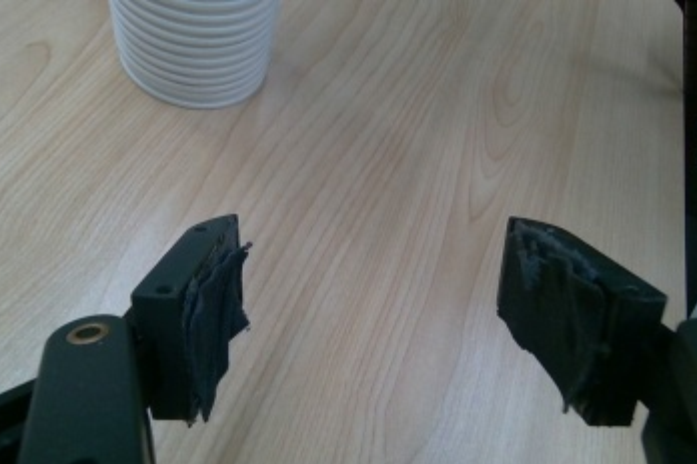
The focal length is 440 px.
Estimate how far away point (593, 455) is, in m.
0.181
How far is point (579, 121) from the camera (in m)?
0.279
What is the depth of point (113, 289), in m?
0.162
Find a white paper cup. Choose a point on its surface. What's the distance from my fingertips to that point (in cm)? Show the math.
Where the fingertips would meet: pixel (367, 247), depth ~ 11.2 cm
White paper cup: pixel (195, 45), depth ~ 17.8 cm
Ahead = object depth - fingertip depth = 17.8 - 11.2 = 6.6 cm
Right of the fingertips ~ -6.4 cm
Down from the fingertips ~ -8.2 cm
Distance = sqrt(ahead**2 + right**2 + down**2) = sqrt(6.6**2 + (-6.4)**2 + (-8.2)**2) = 12.3 cm
